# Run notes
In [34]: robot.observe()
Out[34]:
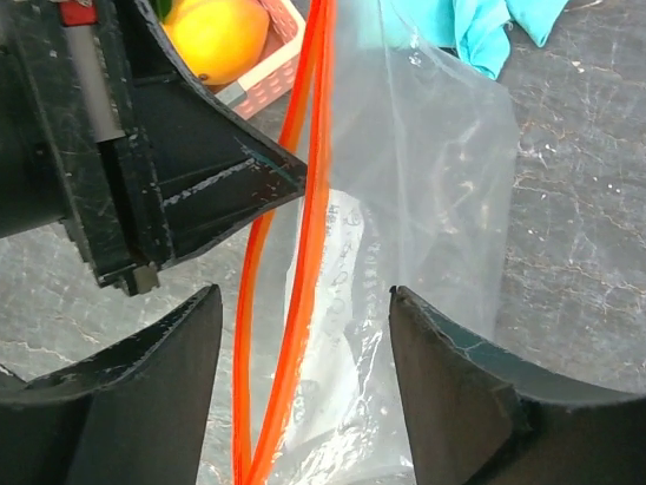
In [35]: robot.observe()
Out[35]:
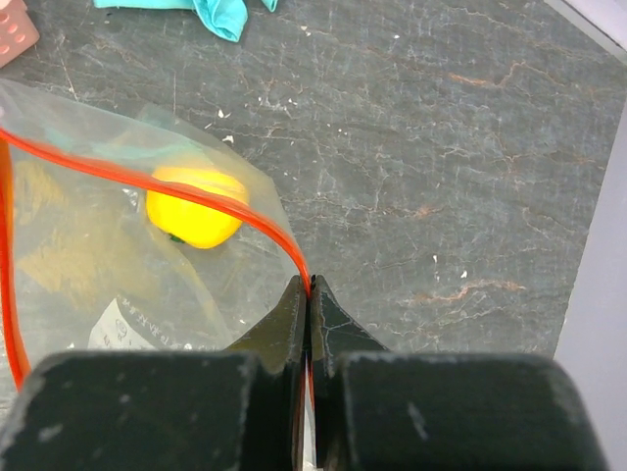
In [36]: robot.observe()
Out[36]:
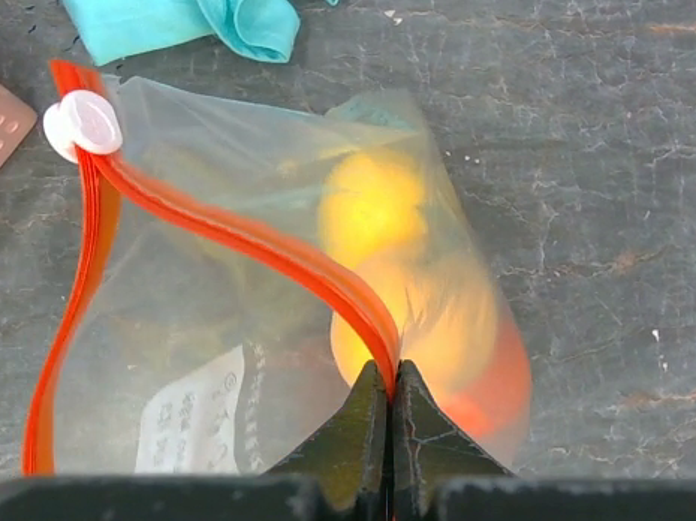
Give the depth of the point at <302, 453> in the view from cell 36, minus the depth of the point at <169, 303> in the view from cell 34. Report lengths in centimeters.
-31.2
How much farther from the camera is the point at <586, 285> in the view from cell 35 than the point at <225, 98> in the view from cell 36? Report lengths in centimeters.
13.1
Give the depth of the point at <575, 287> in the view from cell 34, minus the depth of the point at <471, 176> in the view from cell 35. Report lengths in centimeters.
-8.2
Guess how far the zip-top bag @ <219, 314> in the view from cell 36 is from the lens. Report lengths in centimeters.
40.0
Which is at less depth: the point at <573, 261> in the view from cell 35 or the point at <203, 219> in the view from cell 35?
point at <203, 219> in the view from cell 35
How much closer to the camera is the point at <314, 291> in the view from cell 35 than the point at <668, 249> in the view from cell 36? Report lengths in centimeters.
27.7
